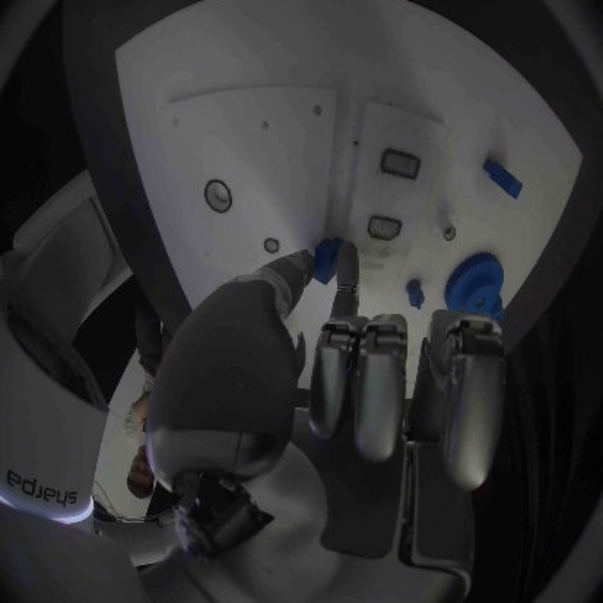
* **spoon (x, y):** Spoon not visible
